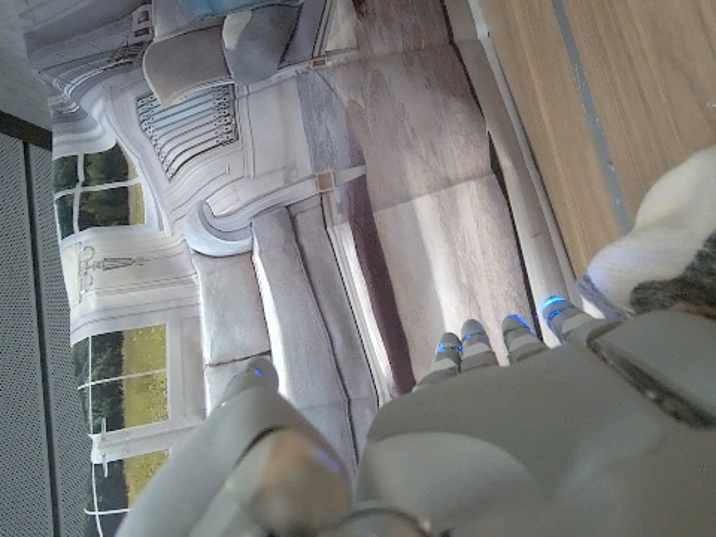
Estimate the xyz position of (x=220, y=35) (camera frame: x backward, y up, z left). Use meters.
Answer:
(-0.623, 0.373, 0.236)

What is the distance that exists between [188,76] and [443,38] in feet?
1.377

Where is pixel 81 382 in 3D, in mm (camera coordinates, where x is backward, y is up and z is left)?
(-631, -188, 485)

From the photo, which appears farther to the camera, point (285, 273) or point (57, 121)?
point (57, 121)

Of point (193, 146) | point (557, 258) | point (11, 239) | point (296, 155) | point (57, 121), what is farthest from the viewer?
point (11, 239)

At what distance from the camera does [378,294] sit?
1.461 ft

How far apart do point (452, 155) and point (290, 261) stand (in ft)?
0.859

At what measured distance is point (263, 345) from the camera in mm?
557

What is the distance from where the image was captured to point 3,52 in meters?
1.113

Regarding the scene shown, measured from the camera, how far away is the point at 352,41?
1.720ft

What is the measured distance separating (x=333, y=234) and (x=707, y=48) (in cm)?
37.9

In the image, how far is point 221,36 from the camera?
0.619 meters

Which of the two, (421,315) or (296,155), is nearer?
(421,315)

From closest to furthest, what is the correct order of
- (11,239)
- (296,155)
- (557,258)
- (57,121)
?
(557,258)
(296,155)
(57,121)
(11,239)

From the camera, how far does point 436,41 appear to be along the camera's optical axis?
503 mm

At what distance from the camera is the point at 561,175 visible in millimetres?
326

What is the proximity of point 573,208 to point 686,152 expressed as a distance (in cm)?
17.2

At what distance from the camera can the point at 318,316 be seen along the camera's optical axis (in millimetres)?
489

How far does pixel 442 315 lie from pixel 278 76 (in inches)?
16.36

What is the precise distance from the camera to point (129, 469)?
1.841ft

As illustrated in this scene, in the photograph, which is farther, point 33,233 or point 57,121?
point 33,233

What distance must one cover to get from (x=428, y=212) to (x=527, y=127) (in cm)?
15.7

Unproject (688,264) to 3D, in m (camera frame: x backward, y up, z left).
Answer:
(-0.118, 0.001, -0.130)
